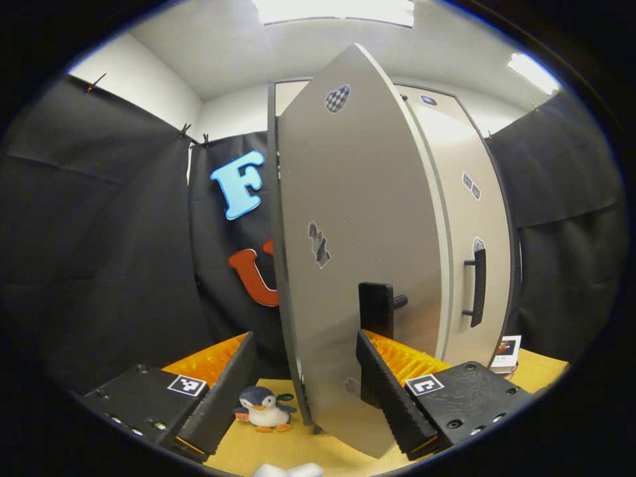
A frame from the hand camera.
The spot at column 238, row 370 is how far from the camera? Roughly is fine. about 9cm
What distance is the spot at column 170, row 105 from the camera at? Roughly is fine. about 86cm
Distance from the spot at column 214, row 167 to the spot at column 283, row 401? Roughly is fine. about 120cm
